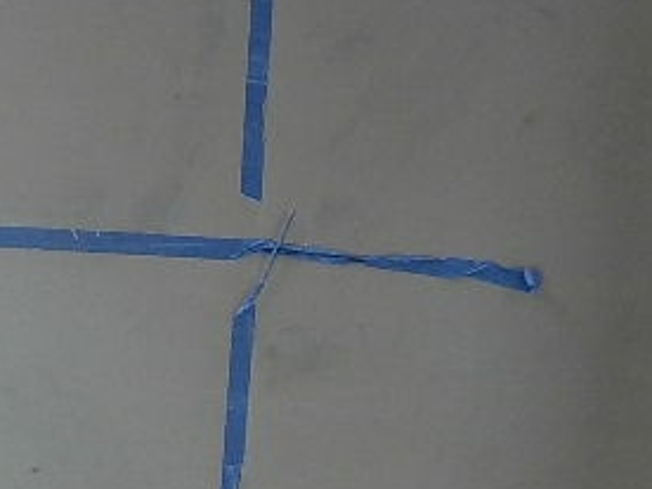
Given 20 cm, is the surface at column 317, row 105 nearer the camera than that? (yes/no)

no

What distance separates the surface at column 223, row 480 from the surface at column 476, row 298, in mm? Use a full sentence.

The surface at column 223, row 480 and the surface at column 476, row 298 are 144 mm apart.

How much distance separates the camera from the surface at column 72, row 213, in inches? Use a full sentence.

Seen from the camera, the surface at column 72, row 213 lies at a depth of 19.4 in.

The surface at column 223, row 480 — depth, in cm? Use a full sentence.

Looking through the camera, the surface at column 223, row 480 is about 50.5 cm away.

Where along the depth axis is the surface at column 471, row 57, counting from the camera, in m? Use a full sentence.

Seen from the camera, the surface at column 471, row 57 lies at a depth of 0.517 m.

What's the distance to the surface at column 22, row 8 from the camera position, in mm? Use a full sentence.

The surface at column 22, row 8 sits 489 mm from the camera.

